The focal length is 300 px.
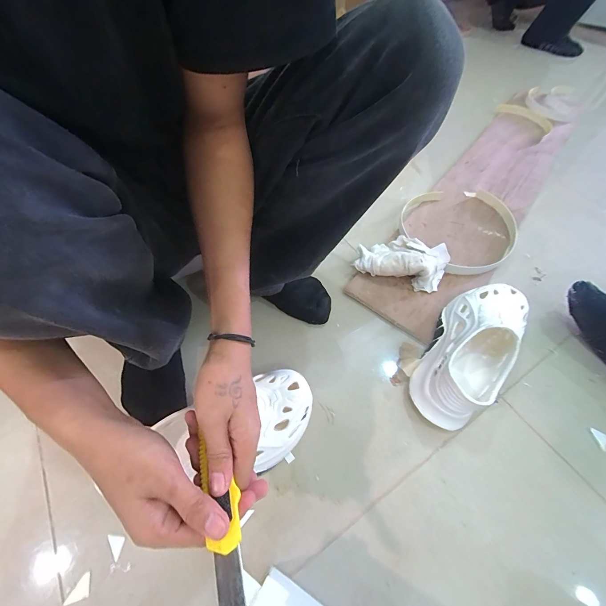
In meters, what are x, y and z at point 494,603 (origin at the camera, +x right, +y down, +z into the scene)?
(0.213, 0.334, 0.330)

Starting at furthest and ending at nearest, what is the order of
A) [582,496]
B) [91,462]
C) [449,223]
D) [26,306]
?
[449,223] > [582,496] > [91,462] > [26,306]

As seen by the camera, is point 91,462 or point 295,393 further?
point 295,393

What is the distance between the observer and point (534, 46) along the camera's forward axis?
4.234ft

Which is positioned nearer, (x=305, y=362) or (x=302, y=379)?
(x=302, y=379)

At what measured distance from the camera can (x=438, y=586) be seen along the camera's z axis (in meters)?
0.338

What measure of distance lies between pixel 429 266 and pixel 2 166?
0.540 metres

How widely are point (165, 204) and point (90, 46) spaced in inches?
7.16

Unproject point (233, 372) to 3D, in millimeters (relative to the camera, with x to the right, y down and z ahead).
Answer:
(-59, 59, 253)

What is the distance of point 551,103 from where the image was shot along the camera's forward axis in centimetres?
96.4

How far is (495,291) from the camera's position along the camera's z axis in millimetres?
488

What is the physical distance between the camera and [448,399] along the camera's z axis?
385 mm

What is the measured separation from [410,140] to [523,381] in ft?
1.401

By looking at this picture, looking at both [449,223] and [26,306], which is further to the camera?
[449,223]

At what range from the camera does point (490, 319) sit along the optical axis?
42.4cm

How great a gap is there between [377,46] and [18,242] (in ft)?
0.830

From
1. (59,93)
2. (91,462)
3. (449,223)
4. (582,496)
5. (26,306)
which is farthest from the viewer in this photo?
(449,223)

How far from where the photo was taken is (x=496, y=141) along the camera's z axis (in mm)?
865

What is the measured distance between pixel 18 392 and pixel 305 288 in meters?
0.391

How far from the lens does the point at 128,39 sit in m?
0.183

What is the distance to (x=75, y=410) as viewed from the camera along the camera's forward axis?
8.84 inches

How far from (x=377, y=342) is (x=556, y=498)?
0.301m

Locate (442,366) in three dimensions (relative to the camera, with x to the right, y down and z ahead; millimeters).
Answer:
(193, 88, 410)
